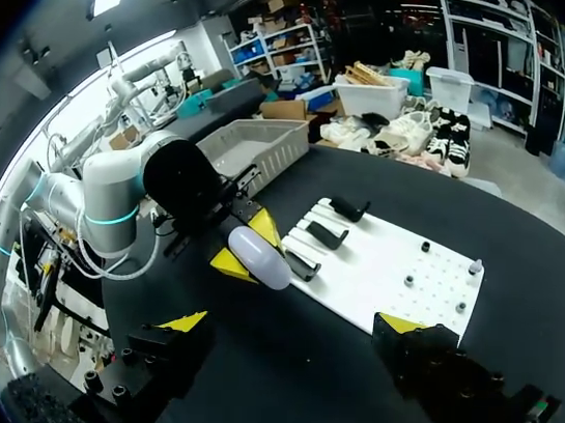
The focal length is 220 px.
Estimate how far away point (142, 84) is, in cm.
127.0
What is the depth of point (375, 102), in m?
0.985
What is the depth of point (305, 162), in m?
0.505
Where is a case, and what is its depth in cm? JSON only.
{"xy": [257, 258], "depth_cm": 14.3}
